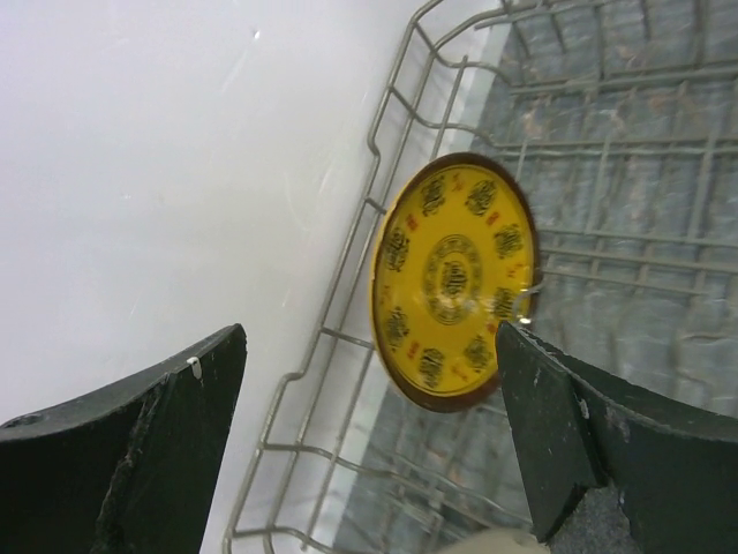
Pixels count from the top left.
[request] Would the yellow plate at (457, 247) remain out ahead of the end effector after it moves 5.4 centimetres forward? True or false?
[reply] True.
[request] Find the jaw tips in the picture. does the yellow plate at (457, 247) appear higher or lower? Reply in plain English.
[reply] In the picture, the yellow plate at (457, 247) appears higher than the jaw tips.
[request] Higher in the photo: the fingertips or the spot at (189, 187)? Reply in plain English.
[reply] In the photo, the spot at (189, 187) appears higher than the fingertips.
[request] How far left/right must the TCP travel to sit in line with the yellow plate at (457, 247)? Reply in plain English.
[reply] Laterally, the yellow plate at (457, 247) lies away from the gripper tips by 5.1 centimetres right.
